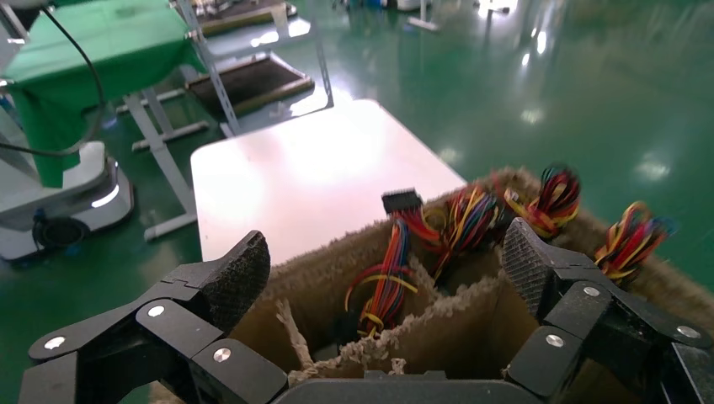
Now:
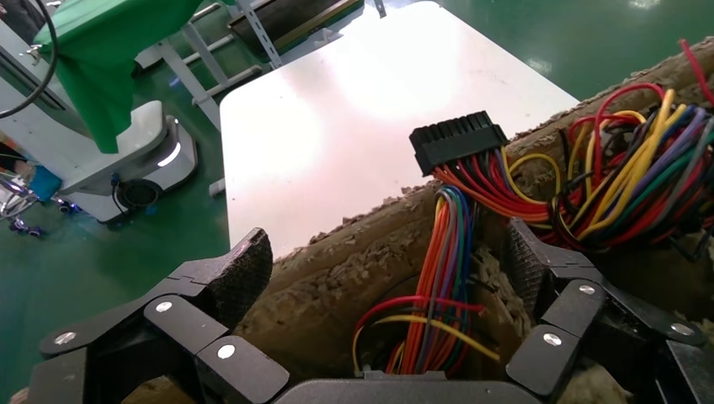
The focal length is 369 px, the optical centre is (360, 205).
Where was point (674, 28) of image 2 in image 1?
[543, 141]
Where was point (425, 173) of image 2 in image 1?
[387, 212]
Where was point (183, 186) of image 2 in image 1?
[114, 229]
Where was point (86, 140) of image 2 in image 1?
[15, 172]
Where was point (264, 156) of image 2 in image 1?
[232, 204]
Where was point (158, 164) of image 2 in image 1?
[92, 204]
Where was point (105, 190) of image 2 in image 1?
[23, 226]
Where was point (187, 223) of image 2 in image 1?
[114, 266]
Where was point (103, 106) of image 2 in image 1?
[56, 142]
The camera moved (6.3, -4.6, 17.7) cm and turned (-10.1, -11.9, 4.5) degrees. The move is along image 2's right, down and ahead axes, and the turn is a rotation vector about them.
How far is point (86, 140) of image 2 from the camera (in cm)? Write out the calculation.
In image 1: (15, 172)
Lens distortion: small
With the camera's turn undone = (15, 172) rotated by (10.1, 11.9, -4.5) degrees = (127, 136)
Parallax in x = 127 - 86 = 41 px
Pixels from centre = 127 - 360 = -233 px
Depth = (focal length * move right - pixels from centre * move ahead) / parallax = (369 * 6.3 - (-233) * 17.7) / 41 = (2324.7 - (-4124.1)) / 41 = 6448.8 / 41 = 157.3 cm
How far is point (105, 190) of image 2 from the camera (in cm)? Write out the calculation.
In image 1: (23, 226)
Lens distortion: small
With the camera's turn undone = (23, 226) rotated by (10.1, 11.9, -4.5) degrees = (142, 182)
Parallax in x = 142 - 105 = 37 px
Pixels from centre = 142 - 360 = -218 px
Depth = (focal length * move right - pixels from centre * move ahead) / parallax = (369 * 6.3 - (-218) * 17.7) / 37 = (2324.7 - (-3858.6)) / 37 = 6183.3 / 37 = 167.1 cm
